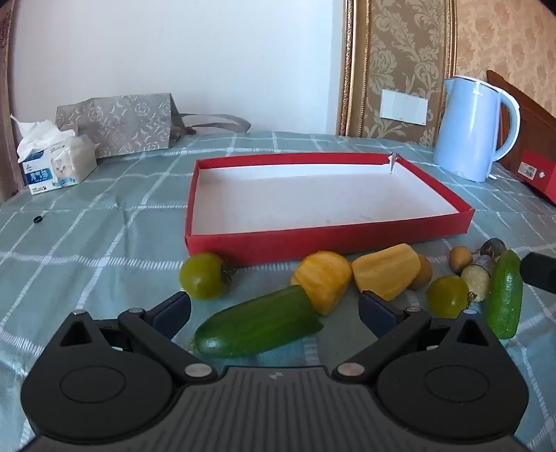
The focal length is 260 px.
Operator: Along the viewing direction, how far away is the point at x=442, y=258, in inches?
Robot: approximately 9.0 inches
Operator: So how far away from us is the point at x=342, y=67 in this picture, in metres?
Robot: approximately 0.595 metres
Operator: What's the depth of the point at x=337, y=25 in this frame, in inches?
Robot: approximately 21.8 inches
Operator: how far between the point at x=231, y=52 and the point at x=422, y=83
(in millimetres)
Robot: approximately 595 millimetres
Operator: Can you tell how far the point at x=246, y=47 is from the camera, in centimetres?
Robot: approximately 62.3 centimetres
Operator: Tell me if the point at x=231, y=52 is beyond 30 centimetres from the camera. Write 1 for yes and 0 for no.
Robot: 1
